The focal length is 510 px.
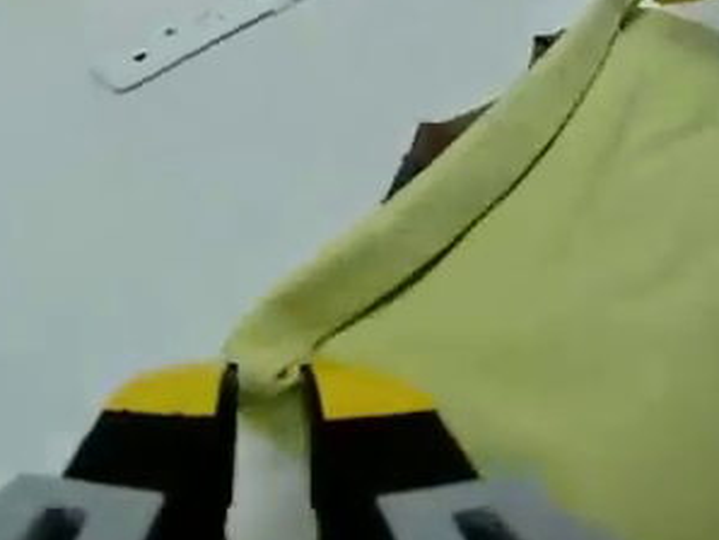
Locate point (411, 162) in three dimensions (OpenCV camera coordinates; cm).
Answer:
(2.4, -4.7, 22.7)

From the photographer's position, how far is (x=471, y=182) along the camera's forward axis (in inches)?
7.81

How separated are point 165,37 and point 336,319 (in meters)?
0.272

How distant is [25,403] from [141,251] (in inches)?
3.29

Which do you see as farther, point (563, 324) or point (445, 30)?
point (445, 30)

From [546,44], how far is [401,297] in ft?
0.675

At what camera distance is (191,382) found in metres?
0.107

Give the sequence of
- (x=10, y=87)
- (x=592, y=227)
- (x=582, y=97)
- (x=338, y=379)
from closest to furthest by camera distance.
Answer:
(x=338, y=379) → (x=592, y=227) → (x=582, y=97) → (x=10, y=87)

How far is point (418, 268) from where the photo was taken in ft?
0.598

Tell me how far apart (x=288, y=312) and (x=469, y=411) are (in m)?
0.064

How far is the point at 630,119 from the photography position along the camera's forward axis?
23.3cm

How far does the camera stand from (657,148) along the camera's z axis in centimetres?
22.0

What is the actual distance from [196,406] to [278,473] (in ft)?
0.213

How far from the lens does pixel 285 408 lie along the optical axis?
15.5cm

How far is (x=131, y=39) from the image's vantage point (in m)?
0.327

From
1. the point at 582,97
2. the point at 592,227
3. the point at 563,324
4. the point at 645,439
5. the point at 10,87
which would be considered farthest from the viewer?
the point at 10,87

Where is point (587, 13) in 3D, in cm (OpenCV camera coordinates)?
(14.7, -14.4, 26.2)

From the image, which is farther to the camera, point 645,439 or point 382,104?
point 382,104

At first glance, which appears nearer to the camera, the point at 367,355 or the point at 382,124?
the point at 367,355

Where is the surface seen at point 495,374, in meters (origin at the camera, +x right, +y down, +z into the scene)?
(0.043, 0.034, 0.155)

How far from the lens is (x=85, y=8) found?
14.89 inches

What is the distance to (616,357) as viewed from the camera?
0.160 m

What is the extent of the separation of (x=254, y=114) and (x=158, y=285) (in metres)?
0.114
